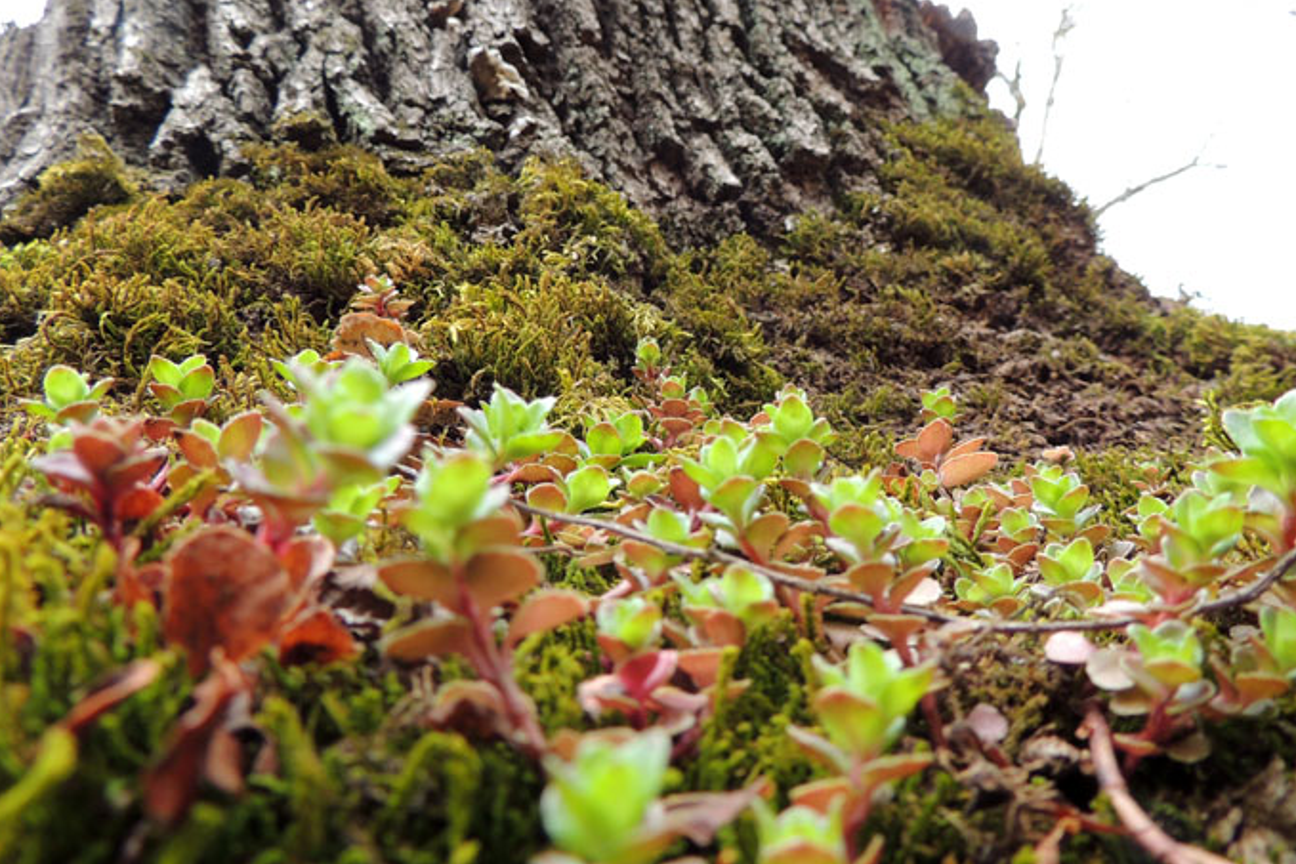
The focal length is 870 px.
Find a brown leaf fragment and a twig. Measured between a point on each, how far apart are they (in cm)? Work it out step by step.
Brown leaf fragment: at (224, 596), depth ≈ 9.0 cm
Twig: at (924, 615), depth ≈ 12.6 cm
Gap in the image plane ≈ 8.4 cm
Depth gap = 12.6 − 9.0 = 3.6 cm
Total distance = √(gap in the image plane² + depth gap²) = √(8.4² + 3.6²) = 9.1 cm
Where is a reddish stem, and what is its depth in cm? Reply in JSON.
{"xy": [501, 676], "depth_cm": 9.6}
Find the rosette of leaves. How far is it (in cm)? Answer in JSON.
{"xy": [474, 592], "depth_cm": 9.4}
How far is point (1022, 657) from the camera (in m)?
0.134
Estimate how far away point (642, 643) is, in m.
0.108
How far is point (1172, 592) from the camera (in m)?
0.120
